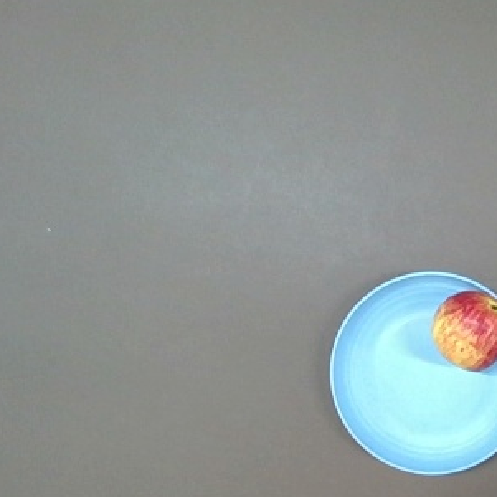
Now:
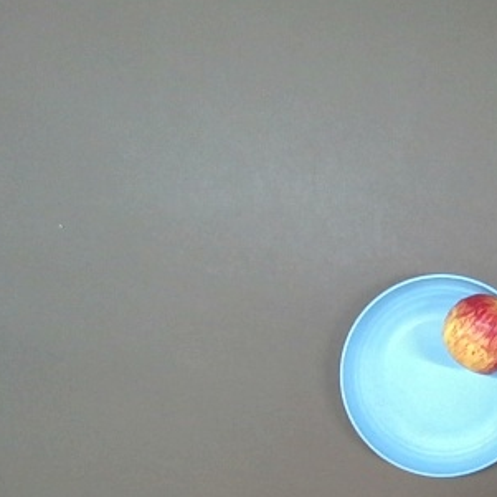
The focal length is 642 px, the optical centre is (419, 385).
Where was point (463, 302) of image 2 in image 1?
[451, 300]
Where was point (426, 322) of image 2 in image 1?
[416, 320]
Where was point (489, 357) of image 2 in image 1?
[478, 354]
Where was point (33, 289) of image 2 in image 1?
[23, 293]
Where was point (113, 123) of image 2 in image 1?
[99, 125]
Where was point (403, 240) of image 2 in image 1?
[391, 238]
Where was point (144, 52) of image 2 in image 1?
[129, 54]
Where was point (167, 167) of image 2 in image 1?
[154, 169]
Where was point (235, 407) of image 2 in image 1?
[226, 408]
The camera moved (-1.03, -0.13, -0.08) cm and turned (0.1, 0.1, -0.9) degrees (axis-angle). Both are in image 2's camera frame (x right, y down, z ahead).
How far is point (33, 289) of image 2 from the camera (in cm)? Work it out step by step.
In image 1: (23, 293)
Lens distortion: small
Without the rotation = (23, 293) rotated by (-0.1, -0.1, 0.9) degrees = (23, 288)
Disparity in x = 23 - 33 = -10 px
Pixels from centre = 23 - 419 = -396 px
Depth = (focal length * move right - pixels from centre * move ahead) / disparity = (642 * (-1.03) - (-396) * (-0.08)) / (-10) = (-661.26 - 31.68) / (-10) = -692.94 / (-10) = 69.3 cm
